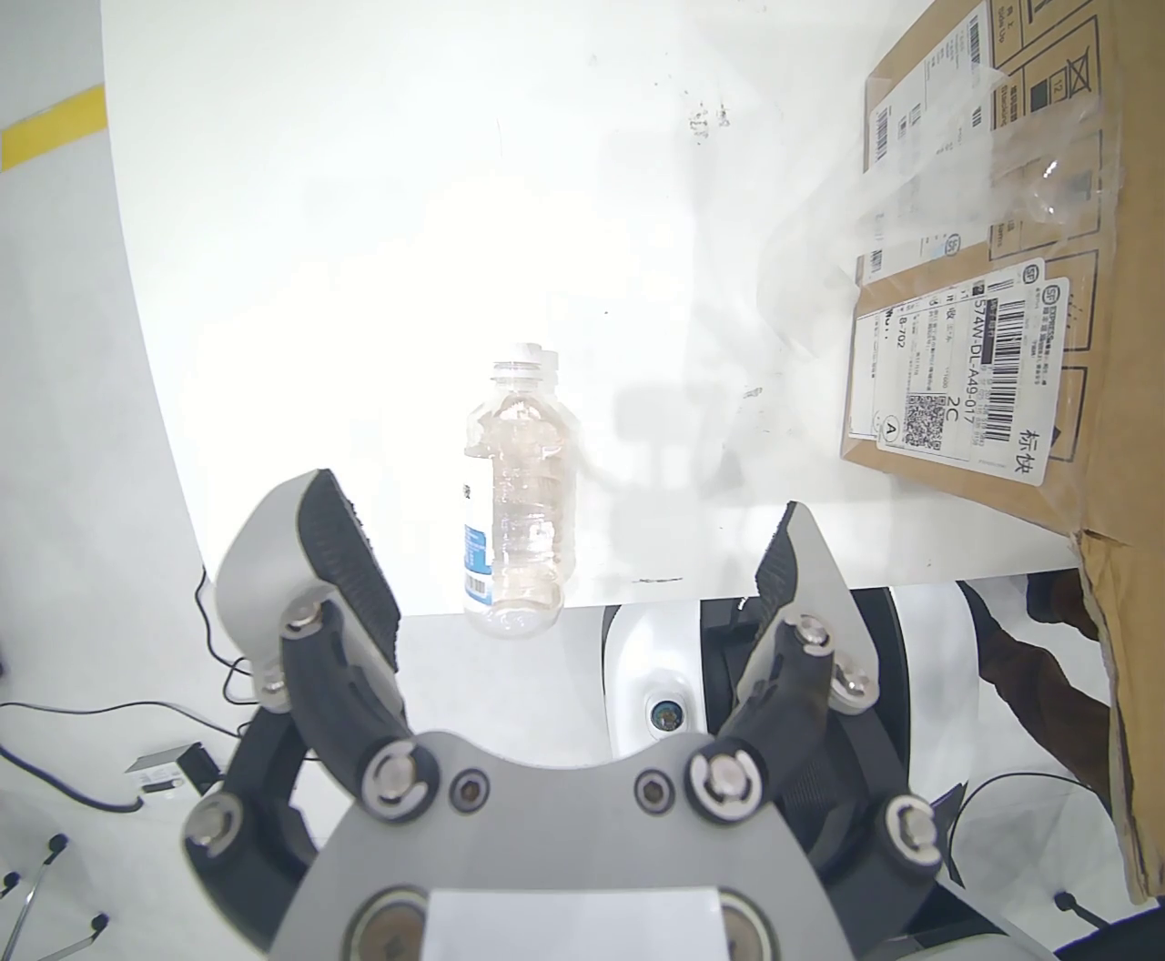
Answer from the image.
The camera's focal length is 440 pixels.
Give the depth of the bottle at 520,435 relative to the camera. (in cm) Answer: ~29.7 centimetres.
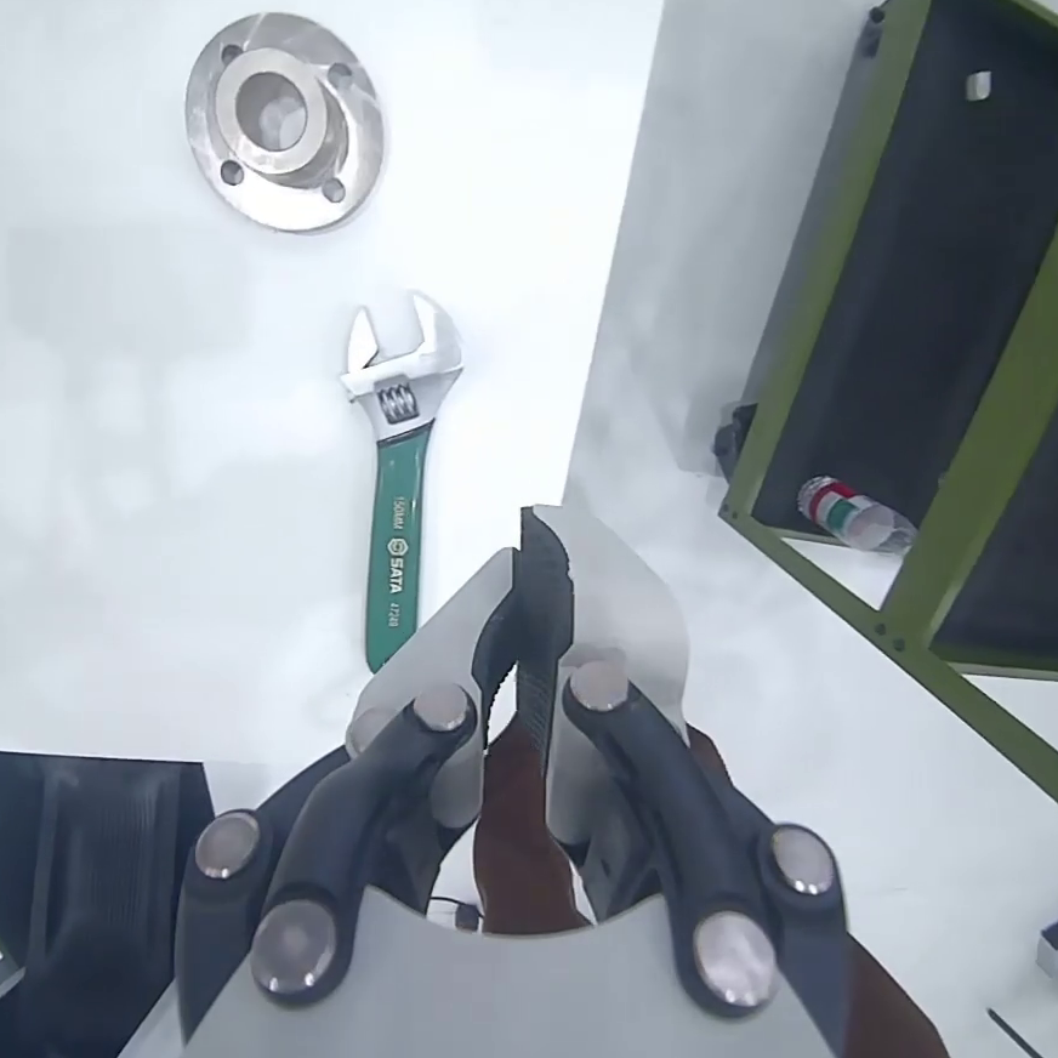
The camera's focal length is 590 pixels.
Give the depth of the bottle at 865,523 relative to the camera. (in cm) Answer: ~71.3 centimetres.
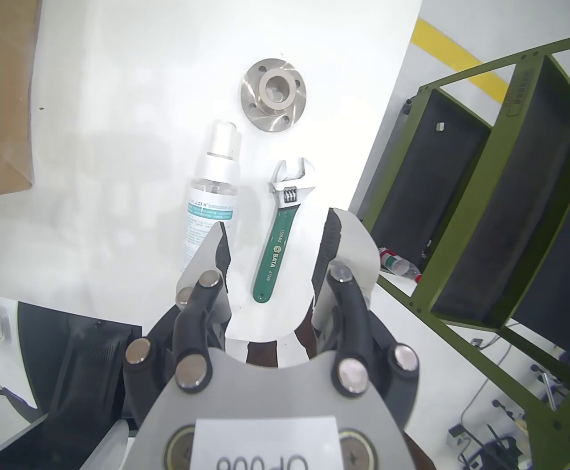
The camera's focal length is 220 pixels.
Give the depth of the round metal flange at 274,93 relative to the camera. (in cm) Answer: ~17.6 centimetres.
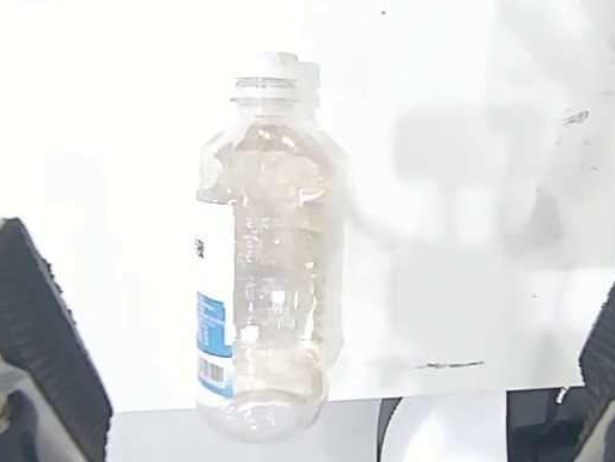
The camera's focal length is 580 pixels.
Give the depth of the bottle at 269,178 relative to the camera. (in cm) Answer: ~27.4 centimetres.
